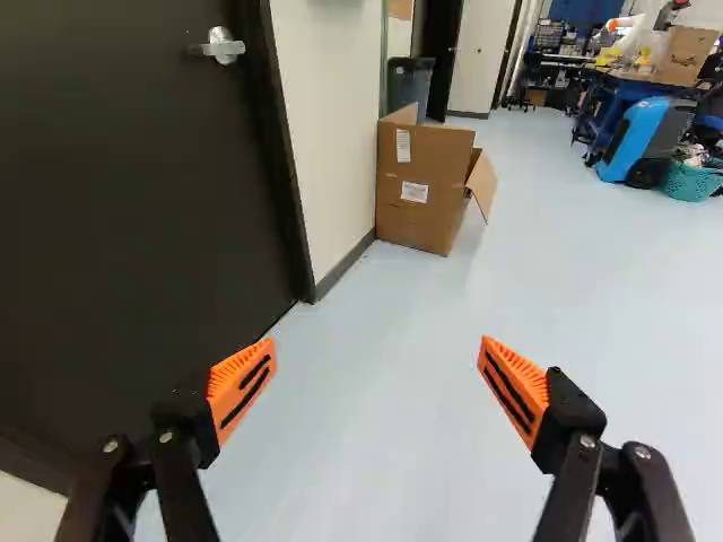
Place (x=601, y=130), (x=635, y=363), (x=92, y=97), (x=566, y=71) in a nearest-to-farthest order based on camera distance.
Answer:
1. (x=92, y=97)
2. (x=635, y=363)
3. (x=601, y=130)
4. (x=566, y=71)

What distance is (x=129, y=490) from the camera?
0.328ft

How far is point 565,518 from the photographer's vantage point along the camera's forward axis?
0.078m

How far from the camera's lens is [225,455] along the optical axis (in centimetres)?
78.8

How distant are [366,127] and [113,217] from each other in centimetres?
101.8

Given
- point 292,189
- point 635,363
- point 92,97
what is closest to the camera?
point 92,97

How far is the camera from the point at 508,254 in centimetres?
162.5

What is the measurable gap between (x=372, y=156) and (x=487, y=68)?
184.00 inches

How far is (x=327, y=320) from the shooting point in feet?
3.947

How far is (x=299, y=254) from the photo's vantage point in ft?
3.587

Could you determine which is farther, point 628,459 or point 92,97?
point 92,97

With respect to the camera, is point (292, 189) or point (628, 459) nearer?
point (628, 459)

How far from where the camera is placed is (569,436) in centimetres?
10.8

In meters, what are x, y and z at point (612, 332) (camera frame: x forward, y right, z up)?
(1.177, 1.070, -0.225)

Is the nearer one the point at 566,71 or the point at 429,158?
the point at 429,158

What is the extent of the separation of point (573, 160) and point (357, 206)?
3290mm

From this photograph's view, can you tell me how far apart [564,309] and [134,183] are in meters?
1.625

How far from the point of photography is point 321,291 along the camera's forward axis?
1297mm

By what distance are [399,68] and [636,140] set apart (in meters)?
2.471

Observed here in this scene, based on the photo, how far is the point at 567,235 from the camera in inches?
71.54

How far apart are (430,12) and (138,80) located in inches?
202.17

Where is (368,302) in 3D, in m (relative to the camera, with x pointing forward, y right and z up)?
(1.298, -0.016, -0.097)

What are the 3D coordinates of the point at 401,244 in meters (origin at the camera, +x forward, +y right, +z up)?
(1.651, 0.181, 0.230)
